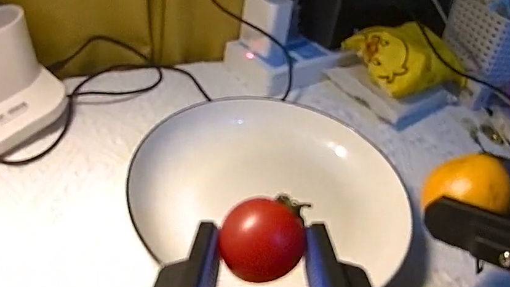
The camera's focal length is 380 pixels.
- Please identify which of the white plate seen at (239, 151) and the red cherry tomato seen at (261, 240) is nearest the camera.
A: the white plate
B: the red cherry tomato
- B
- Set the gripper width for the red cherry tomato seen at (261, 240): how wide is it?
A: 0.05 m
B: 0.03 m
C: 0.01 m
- B
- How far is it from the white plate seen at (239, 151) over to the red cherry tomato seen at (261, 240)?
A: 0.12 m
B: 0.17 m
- B
